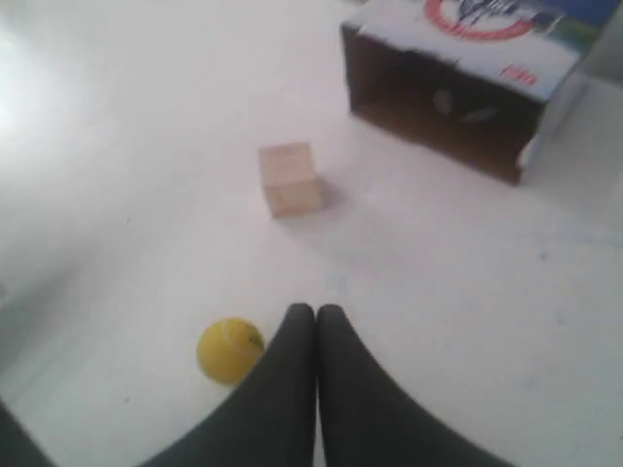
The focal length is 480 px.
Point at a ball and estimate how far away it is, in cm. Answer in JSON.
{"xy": [228, 350], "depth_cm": 42.7}
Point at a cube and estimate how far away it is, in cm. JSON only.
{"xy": [291, 179], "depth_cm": 51.1}
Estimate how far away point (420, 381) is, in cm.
43.5
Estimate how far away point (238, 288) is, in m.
0.503
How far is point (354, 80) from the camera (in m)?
0.606
